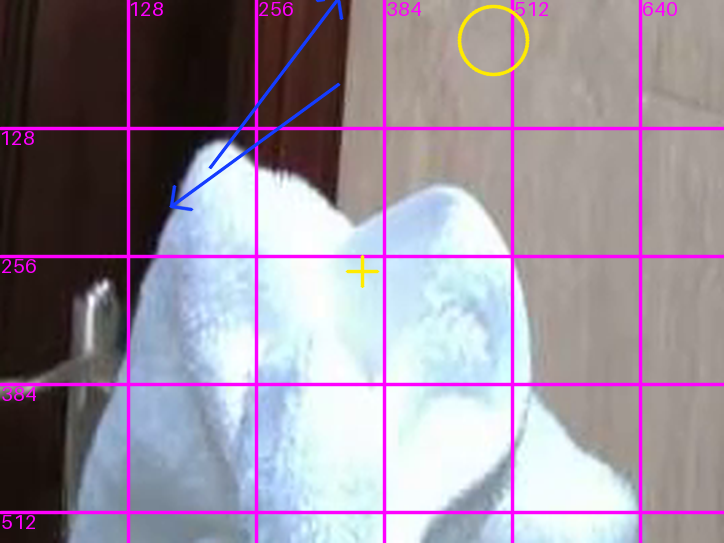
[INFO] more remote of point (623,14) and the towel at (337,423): point (623,14)
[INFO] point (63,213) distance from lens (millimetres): 628
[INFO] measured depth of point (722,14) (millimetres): 806
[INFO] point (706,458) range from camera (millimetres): 792
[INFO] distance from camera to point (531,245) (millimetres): 709
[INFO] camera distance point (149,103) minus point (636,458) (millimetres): -102
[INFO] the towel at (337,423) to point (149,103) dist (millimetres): 504
